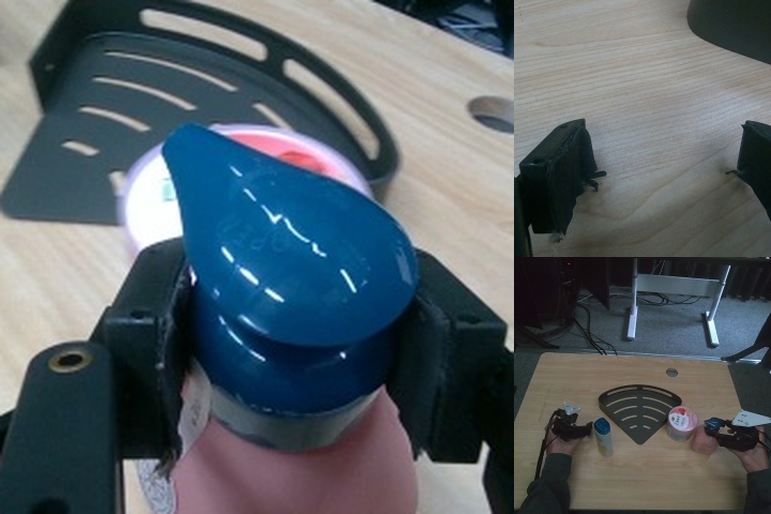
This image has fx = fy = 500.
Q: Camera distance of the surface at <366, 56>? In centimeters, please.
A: 42.1 cm
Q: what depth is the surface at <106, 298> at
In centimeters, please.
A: 24.1 cm
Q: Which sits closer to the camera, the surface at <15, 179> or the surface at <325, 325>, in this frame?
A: The surface at <325, 325>
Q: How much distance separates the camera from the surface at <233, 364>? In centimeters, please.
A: 7.9 cm
